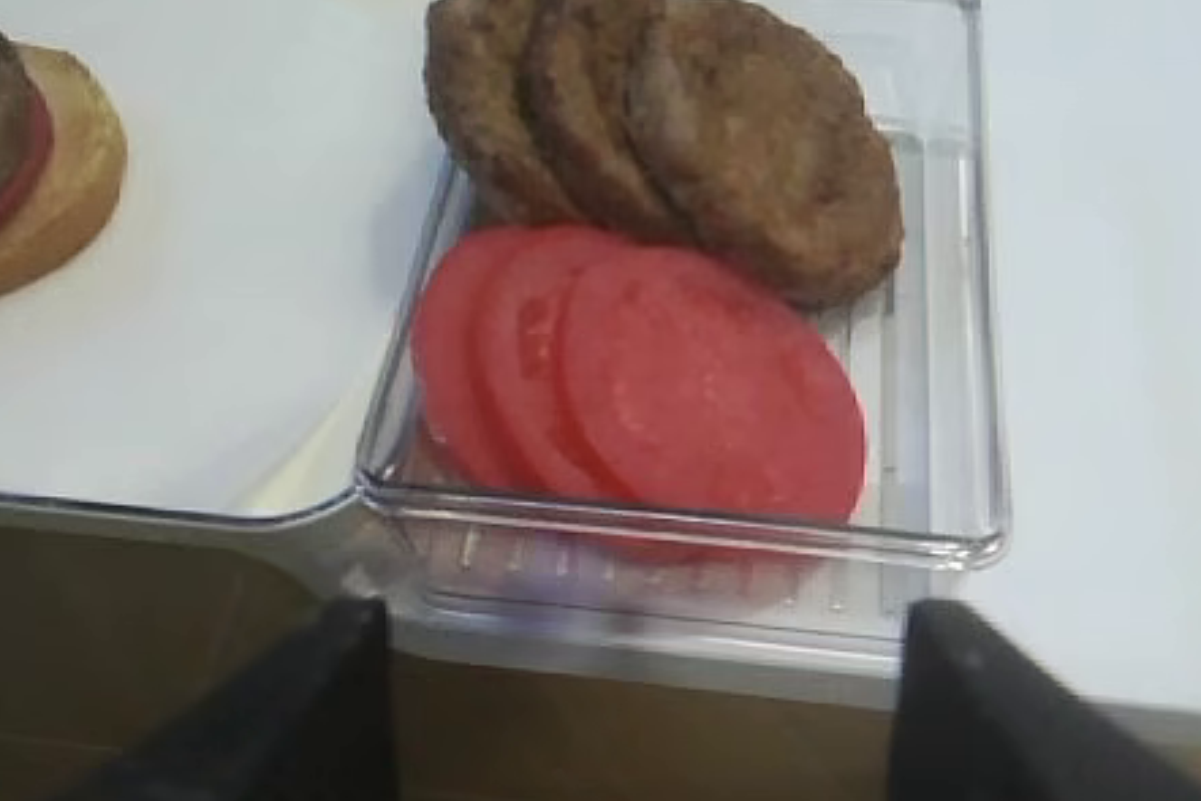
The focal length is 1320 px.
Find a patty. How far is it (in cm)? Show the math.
Position in the image: (748, 126)
Edges: (663, 8), (872, 286)
Span in the image = √((872 - 663)² + (286 - 8)²) = 348 px
Real span ≈ 8.9 cm
Distance from the camera = focal length · real span / span in the image = 1320 · 8.9 / 348 = 33.8 cm
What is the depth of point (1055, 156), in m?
0.400
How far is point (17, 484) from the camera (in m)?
0.319
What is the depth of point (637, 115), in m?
0.323
